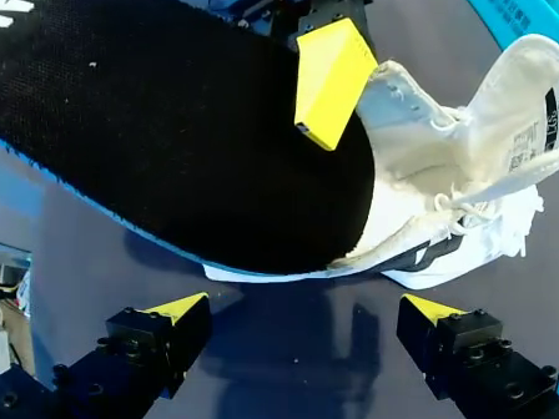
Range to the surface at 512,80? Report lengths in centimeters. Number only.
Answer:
7.0
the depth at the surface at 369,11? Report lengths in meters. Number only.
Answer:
0.279
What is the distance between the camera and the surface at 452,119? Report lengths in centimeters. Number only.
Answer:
10.5
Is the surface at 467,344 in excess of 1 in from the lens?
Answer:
yes
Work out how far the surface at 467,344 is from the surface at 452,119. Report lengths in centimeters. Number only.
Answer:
10.4
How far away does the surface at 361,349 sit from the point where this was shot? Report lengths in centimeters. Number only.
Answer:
17.1
